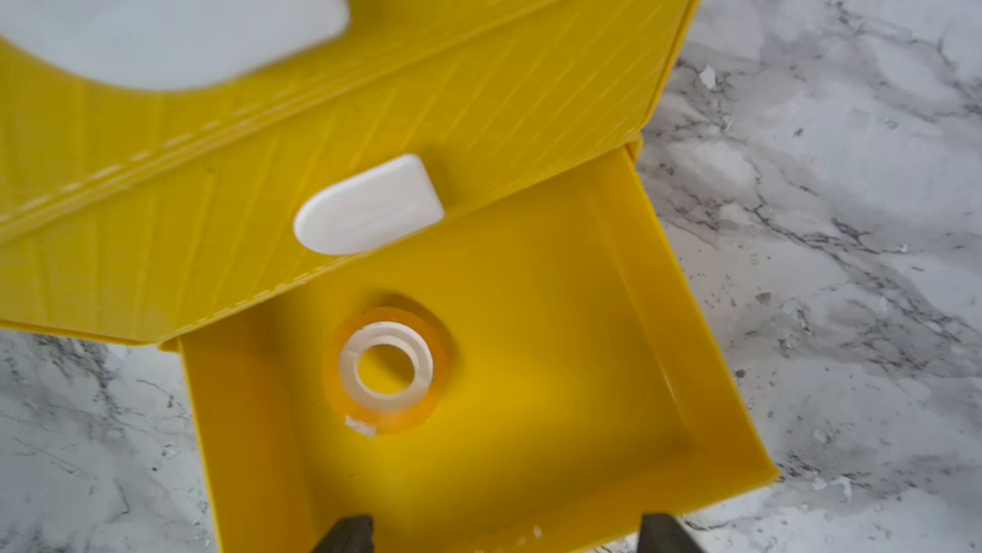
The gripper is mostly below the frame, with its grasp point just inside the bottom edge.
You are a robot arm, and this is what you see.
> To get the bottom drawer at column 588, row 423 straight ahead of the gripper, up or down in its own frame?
down
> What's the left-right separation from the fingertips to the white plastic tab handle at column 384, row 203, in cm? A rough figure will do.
3 centimeters left
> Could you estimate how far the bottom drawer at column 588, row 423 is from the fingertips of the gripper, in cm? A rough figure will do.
approximately 13 centimeters
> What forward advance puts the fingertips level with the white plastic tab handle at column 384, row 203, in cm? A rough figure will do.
approximately 5 centimeters
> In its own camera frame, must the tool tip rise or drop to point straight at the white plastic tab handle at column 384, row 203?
up
